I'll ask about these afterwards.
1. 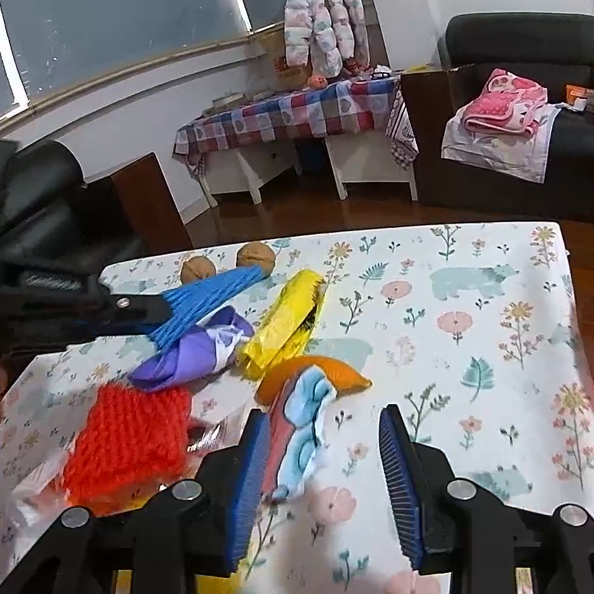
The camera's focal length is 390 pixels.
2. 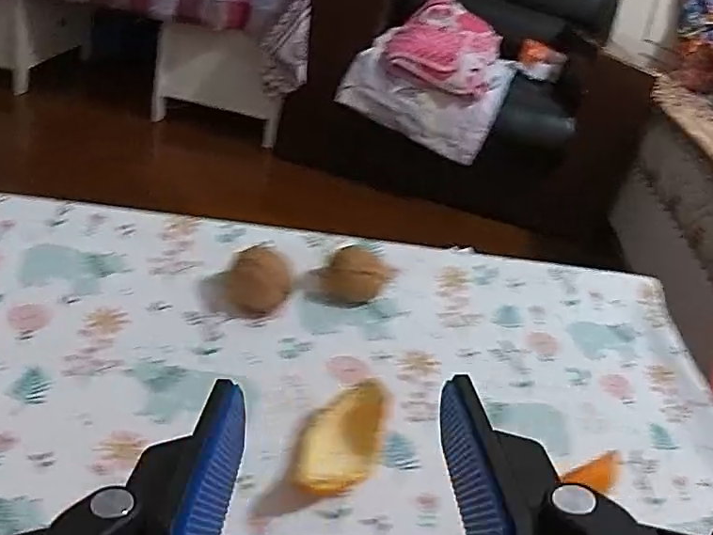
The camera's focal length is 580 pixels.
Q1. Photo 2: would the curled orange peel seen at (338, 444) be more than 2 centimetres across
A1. Yep.

